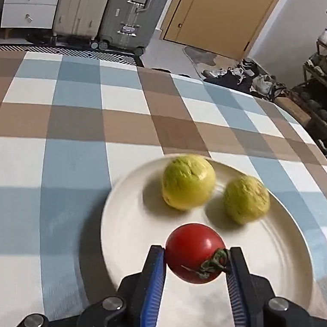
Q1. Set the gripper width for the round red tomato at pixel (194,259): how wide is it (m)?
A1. 0.031 m

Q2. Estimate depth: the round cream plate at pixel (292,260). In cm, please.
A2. 24.2 cm

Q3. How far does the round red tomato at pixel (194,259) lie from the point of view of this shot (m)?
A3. 0.116 m

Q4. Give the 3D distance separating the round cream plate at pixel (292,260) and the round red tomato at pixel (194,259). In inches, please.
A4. 6.5 in

